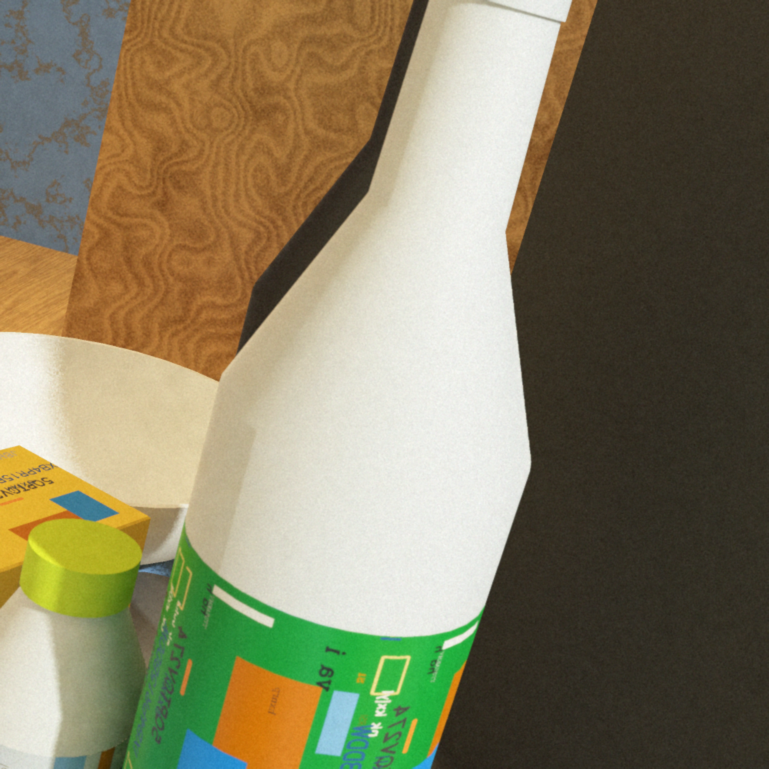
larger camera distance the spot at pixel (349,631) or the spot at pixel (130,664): the spot at pixel (130,664)
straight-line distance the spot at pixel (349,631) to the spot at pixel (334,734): 1.0 inches
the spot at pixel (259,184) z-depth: 36.7 inches
